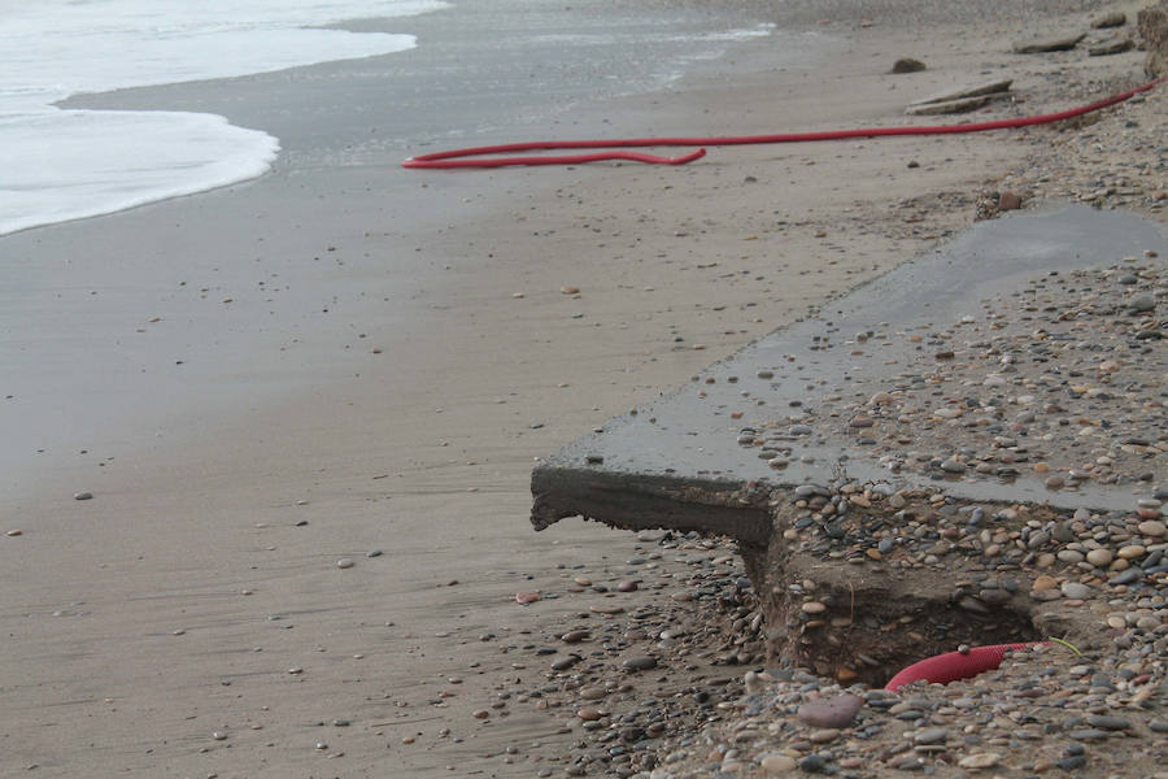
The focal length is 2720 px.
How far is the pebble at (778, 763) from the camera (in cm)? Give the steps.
Edges: (760, 763), (797, 763)
Real size ≈ 6.2 cm
Size in the image = 797 - 760 = 37 px
Distance from the camera = focal length * real size / size in the image = 2720 * 6.2 / 37 = 455.8 cm
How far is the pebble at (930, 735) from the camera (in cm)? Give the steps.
Edges: (913, 737), (947, 735)
Real size ≈ 5.7 cm
Size in the image = sqrt((947 - 913)^2 + (737 - 735)^2) = 34 px
Distance from the camera = focal length * real size / size in the image = 2720 * 5.7 / 34 = 456.0 cm
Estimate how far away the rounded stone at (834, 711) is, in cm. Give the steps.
Edges: (797, 713), (862, 707)
Real size ≈ 11.4 cm
Size in the image = sqrt((862 - 797)^2 + (713 - 707)^2) = 65 px
Distance from the camera = focal length * real size / size in the image = 2720 * 11.4 / 65 = 477.0 cm
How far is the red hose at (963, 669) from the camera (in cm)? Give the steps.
Edges: (890, 679), (1044, 643)
Real size ≈ 31.2 cm
Size in the image = sqrt((1044 - 890)^2 + (679 - 643)^2) = 158 px
Distance from the camera = focal length * real size / size in the image = 2720 * 31.2 / 158 = 537.1 cm
